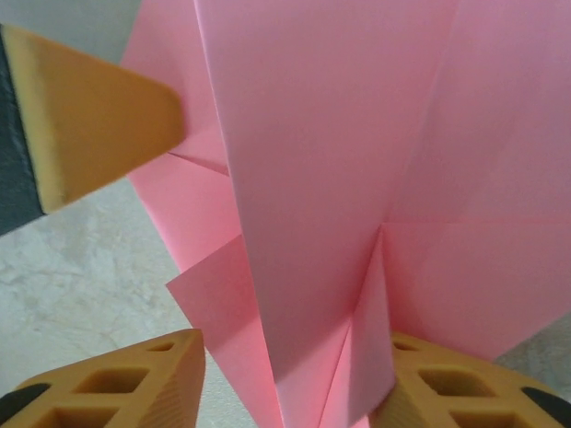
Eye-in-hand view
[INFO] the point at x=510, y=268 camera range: 8 centimetres.
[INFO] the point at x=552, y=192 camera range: 8 centimetres.
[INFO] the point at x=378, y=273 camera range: 9 centimetres.
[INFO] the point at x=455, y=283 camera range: 9 centimetres.
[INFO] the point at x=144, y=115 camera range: 9 centimetres.
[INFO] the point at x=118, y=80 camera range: 8 centimetres.
